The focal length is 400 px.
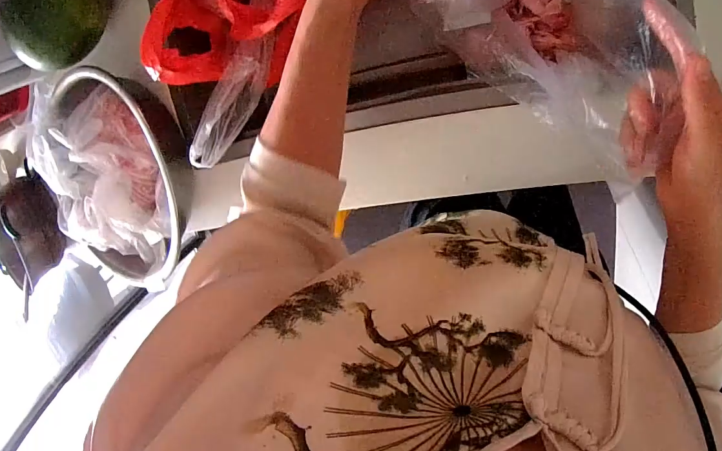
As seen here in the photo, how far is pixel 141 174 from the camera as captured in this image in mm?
514

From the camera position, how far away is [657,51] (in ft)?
0.601

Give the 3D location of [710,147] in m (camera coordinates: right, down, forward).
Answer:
(0.195, -0.047, 0.156)

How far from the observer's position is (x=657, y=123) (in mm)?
191

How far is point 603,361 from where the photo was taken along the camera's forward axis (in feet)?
0.632

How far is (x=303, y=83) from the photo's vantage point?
28.3 centimetres

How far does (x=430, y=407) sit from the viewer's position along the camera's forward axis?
0.169 metres

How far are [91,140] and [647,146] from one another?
0.667 metres

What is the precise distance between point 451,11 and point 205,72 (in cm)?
27.1

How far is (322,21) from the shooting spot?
0.830 feet

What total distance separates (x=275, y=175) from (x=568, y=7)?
0.383 meters

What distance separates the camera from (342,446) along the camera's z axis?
15.0cm

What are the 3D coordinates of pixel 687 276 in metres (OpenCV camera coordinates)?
(0.225, 0.036, 0.205)

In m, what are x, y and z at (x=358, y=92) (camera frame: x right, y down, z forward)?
(-0.009, -0.212, 0.608)

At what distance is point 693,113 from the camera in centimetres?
15.9
